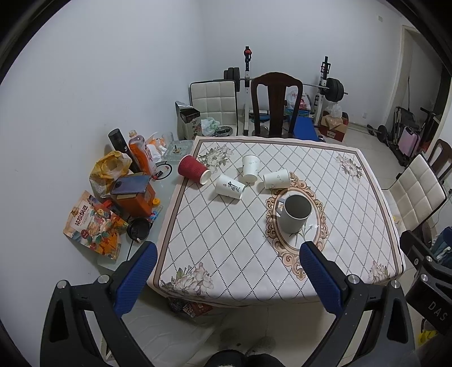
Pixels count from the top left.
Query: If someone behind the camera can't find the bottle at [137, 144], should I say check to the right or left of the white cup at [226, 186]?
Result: left
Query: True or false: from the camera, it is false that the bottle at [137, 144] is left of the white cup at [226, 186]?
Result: false
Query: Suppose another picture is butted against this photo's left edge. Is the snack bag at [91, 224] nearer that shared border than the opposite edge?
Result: yes
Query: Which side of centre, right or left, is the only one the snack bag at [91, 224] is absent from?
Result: right
